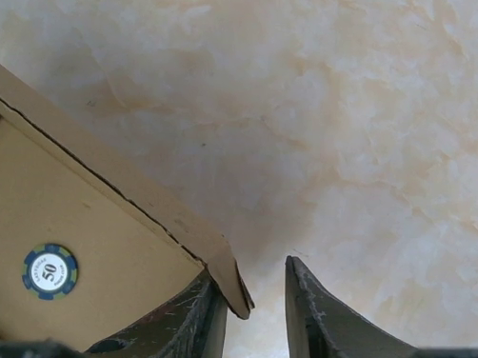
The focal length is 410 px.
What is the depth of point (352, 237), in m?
0.297
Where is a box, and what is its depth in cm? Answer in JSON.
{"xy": [15, 184], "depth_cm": 29.7}
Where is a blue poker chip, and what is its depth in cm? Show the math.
Location: (49, 265)
Edges: (49, 244), (49, 299)
Apparent size = 299 - 244 = 55 px
Physical size ≈ 4.0 cm
Depth = focal length · physical size / apparent size = 410 · 4.0 / 55 = 29.8 cm
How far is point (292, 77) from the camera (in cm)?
29.9
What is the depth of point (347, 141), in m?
0.298
